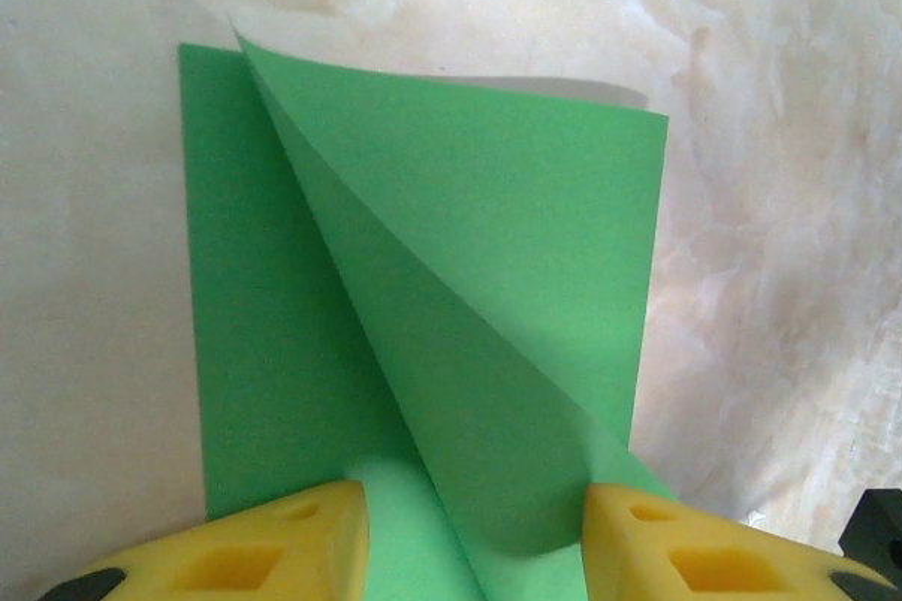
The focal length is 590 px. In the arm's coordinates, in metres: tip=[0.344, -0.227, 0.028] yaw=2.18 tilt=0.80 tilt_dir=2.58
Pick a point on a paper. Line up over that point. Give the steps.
Paper: at (476, 242)
Spot straight below the gripper: (473, 511)
Offset right in the image ≈ 0.010 m
Offset up in the image ≈ 0.042 m
Image right, in the arm's axes = (cos(yaw), sin(yaw)) = (cos(2.18), sin(2.18)) = (-0.572, 0.820)
Image up, in the arm's axes = (-sin(yaw), cos(yaw)) = (-0.820, -0.572)
Move = offset right * image right + offset up * image up = 0.010 * (-0.572, 0.820) + 0.042 * (-0.820, -0.572) = (-0.040, -0.016) m
New position = tip + move = (0.344, -0.227) + (-0.040, -0.016) = (0.304, -0.243) m
Length of the move = sqrt((-0.040)^2 + (-0.016)^2) = 0.043 m
Lined up already (within 0.02 m)? 0.043 >= 0.02, so no
